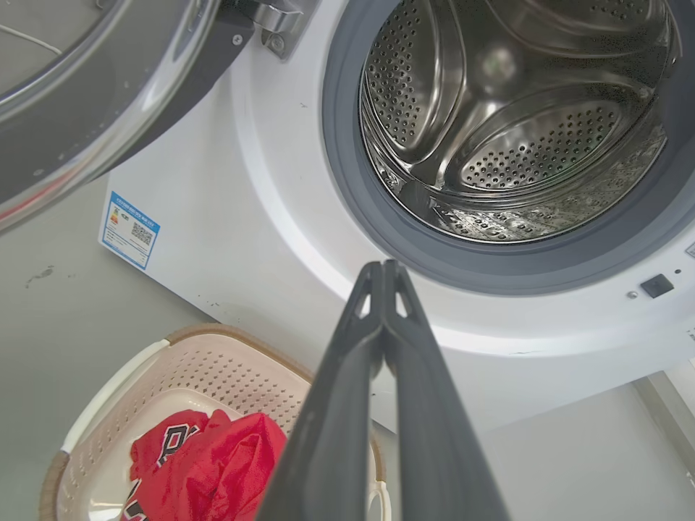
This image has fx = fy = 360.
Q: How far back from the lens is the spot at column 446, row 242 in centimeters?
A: 42.0 cm
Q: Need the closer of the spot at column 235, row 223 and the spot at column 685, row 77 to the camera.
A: The spot at column 685, row 77
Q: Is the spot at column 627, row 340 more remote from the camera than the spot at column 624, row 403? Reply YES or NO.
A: NO
